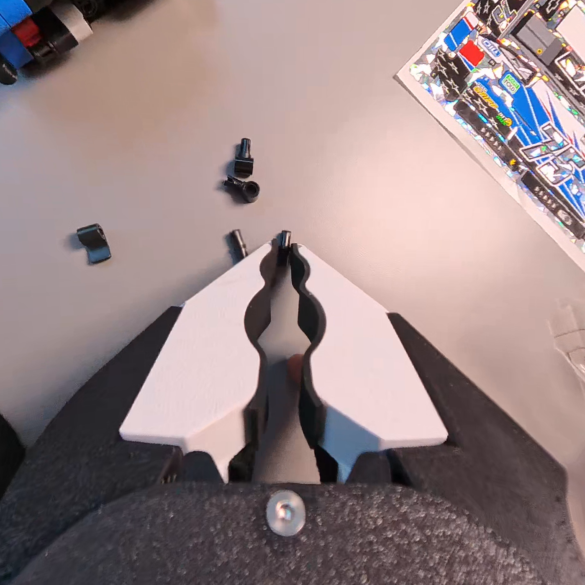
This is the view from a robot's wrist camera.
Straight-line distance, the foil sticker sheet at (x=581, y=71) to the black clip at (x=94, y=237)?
26.9 cm
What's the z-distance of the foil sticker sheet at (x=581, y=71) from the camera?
18.6 cm
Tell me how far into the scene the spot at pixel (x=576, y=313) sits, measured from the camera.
18.6 cm
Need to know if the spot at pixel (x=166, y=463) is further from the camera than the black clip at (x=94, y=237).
No
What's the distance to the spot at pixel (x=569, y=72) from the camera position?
18.5 cm
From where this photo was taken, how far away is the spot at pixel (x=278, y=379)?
15.4 cm
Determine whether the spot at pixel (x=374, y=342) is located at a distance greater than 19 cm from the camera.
No
